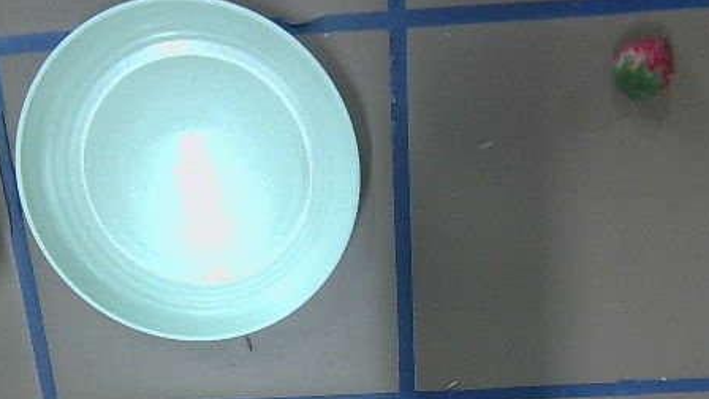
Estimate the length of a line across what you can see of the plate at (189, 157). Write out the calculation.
True size ~ 19.6 cm
Edge pixels: (16, 167), (358, 167)
Size in pixels = 358 - 16 = 342 px
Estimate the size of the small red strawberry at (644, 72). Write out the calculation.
True size ~ 3.0 cm
Edge pixels: (636, 40), (650, 95)
Size in pixels = sqrt((650 - 636)**2 + (95 - 40)**2) = 57 px
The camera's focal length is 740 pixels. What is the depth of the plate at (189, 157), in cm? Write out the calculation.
Depth = focal length * true size / size in pixels = 740 * 19.6 / 342 = 42.4 cm
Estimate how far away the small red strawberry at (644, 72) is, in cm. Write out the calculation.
Depth = focal length * true size / size in pixels = 740 * 3.0 / 57 = 38.9 cm
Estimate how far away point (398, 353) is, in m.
0.479
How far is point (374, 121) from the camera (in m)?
0.434
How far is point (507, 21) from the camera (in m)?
0.416
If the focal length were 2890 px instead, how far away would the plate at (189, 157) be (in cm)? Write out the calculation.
Depth = focal length * true size / size in pixels = 2890 * 19.6 / 342 = 165.6 cm
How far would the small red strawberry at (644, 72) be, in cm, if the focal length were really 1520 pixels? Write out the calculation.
Depth = focal length * true size / size in pixels = 1520 * 3.0 / 57 = 80.0 cm
